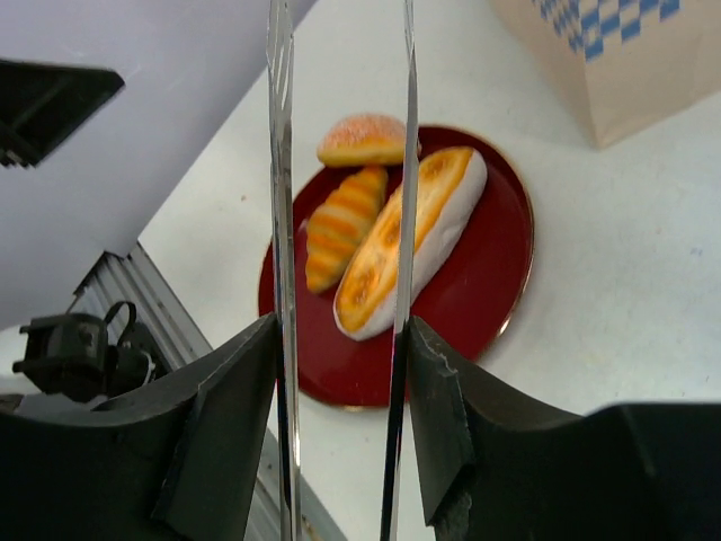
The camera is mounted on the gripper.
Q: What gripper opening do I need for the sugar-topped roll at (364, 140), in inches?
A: 2.0
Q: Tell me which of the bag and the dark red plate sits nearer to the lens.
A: bag
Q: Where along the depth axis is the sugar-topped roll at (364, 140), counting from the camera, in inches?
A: 17.4
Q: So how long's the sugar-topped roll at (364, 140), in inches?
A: 3.5
